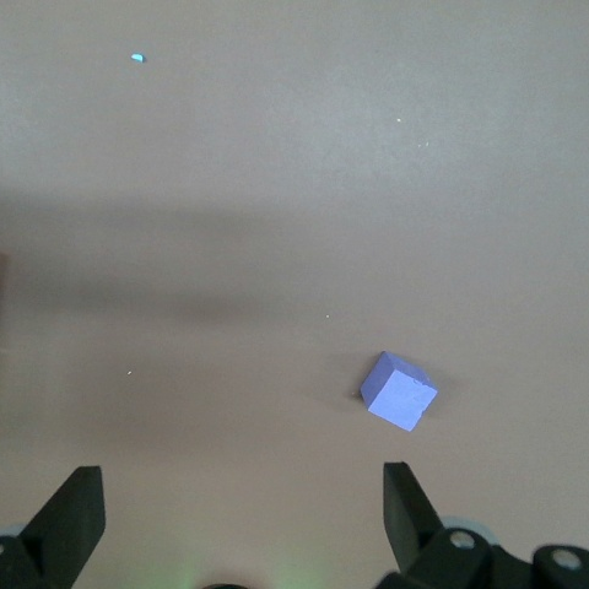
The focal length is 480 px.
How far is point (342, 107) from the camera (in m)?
0.510
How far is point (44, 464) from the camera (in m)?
0.638
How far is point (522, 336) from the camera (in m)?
0.573
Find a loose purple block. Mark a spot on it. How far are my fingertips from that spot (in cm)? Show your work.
Where the fingertips would meet: pixel (245, 469), depth ≈ 16.4 cm
Loose purple block: pixel (398, 392), depth ≈ 53.6 cm
Forward = object depth - fingertip depth = 53.6 - 16.4 = 37.2 cm
Right of the fingertips ≈ 14.8 cm
Down from the fingertips ≈ 4.8 cm
Distance = √(forward² + right² + down²) = √(37.2² + 14.8² + 4.8²) = 40.3 cm
